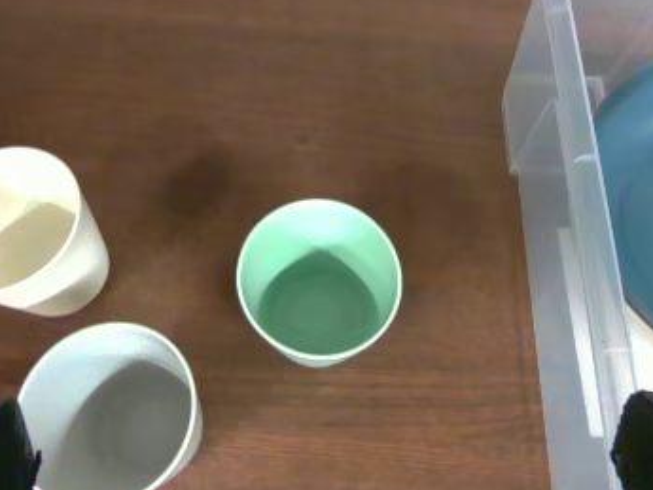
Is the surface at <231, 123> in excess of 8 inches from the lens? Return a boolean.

true

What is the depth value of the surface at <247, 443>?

approx. 13.4 inches

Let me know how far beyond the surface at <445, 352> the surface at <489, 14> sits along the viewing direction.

approx. 3.6 inches

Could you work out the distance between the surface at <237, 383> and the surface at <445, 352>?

approx. 4.7 inches

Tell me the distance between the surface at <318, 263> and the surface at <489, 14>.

approx. 9.6 inches

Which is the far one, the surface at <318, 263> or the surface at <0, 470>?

the surface at <318, 263>

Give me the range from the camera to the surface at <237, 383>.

approx. 13.9 inches

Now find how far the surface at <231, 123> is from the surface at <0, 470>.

approx. 13.6 inches

